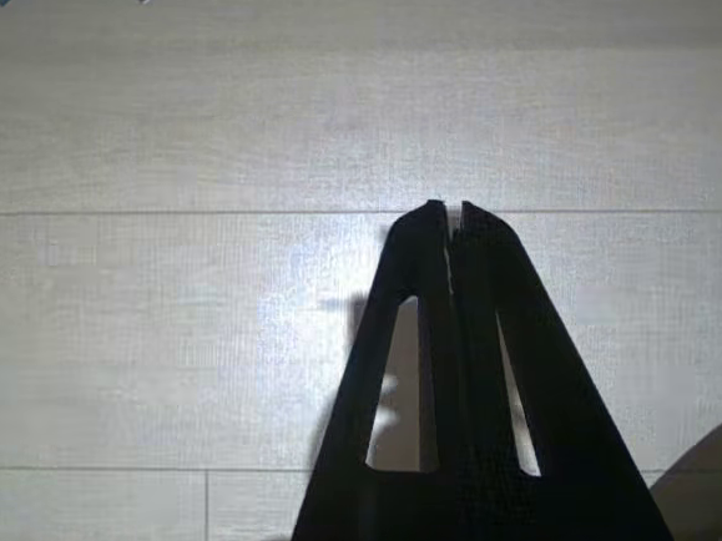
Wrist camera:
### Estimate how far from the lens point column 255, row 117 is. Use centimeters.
63.1

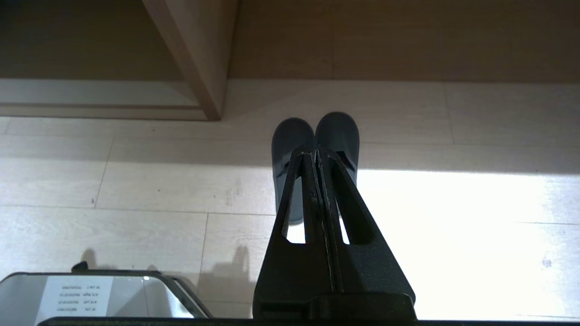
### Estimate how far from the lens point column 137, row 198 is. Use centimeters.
72.2

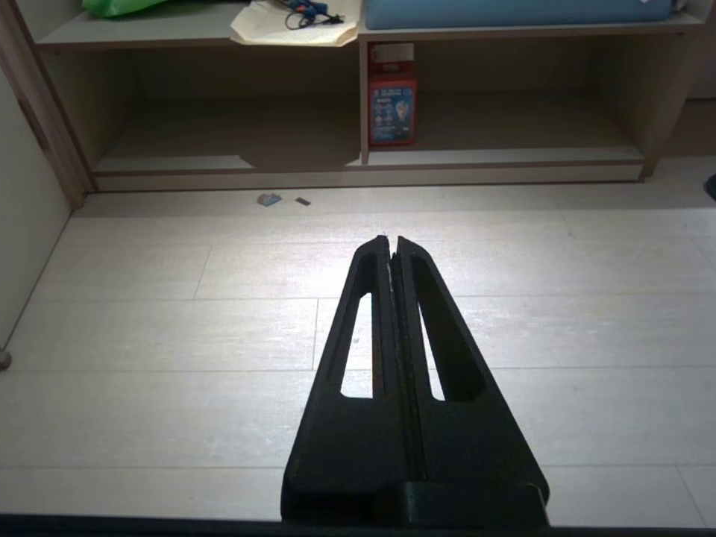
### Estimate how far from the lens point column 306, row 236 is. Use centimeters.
125.8

